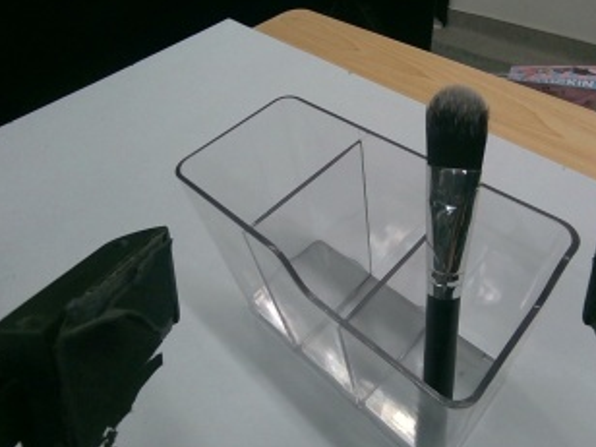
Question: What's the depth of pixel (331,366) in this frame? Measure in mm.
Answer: 177 millimeters

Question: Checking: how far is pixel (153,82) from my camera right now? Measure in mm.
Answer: 420 millimeters

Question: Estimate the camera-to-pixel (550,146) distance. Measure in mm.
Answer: 303 millimeters

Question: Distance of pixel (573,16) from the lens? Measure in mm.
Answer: 1326 millimeters

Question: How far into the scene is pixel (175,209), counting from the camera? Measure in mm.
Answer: 297 millimeters

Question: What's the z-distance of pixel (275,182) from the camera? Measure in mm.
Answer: 200 millimeters

